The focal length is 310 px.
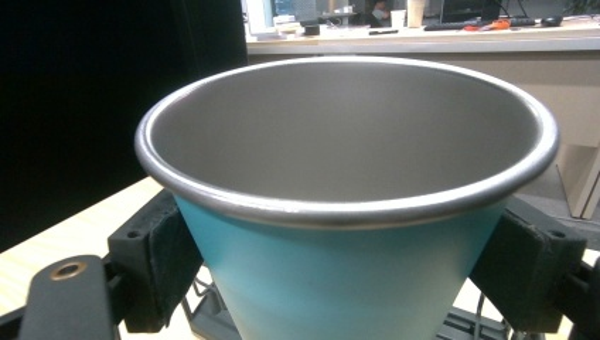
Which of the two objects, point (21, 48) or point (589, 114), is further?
point (589, 114)

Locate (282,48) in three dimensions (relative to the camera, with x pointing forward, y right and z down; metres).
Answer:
(1.618, -0.090, -0.636)

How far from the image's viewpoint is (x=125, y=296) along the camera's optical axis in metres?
0.067

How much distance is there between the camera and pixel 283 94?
0.389 feet

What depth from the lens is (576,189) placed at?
1.293 m

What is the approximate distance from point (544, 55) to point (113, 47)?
1.449 metres

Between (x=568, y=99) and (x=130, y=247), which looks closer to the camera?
(x=130, y=247)

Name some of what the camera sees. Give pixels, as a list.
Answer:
- cup [347,213]

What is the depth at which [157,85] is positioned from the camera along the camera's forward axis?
3.340 ft

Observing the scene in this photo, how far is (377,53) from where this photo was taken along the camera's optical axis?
1.395 meters

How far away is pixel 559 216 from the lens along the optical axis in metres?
1.291

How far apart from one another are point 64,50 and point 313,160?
91.5cm

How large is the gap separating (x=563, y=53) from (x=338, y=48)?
860mm

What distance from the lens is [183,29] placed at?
3.593ft

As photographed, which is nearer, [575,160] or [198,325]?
[198,325]

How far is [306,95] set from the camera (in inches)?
4.82

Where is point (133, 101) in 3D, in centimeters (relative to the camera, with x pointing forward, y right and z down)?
(94.0, -50.9, -21.0)

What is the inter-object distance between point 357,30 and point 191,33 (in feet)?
3.161
